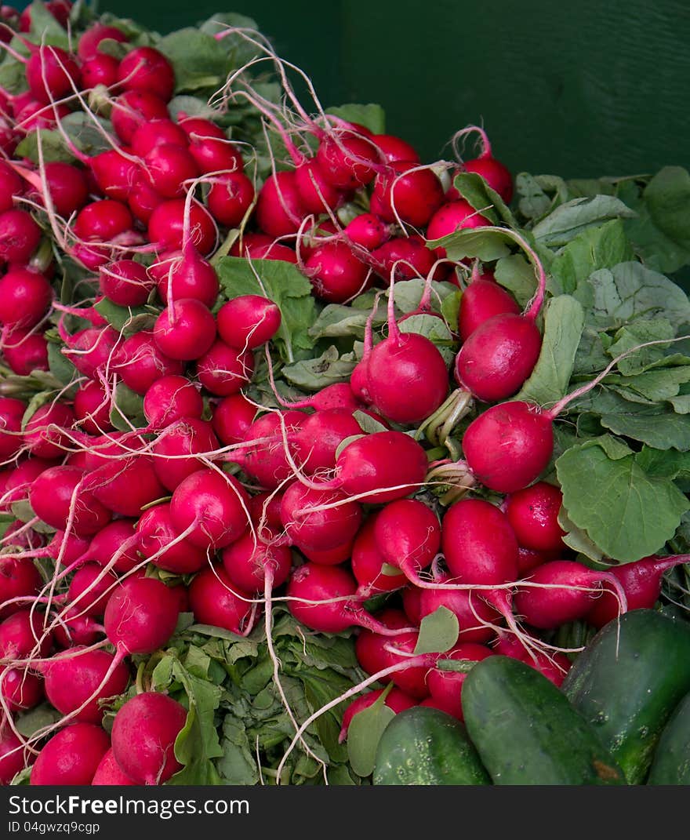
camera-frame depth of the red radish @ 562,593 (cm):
48.6
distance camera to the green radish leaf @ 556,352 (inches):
19.8
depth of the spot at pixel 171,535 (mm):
529
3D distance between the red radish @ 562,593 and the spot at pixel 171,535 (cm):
18.0
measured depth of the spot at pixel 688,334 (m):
0.555
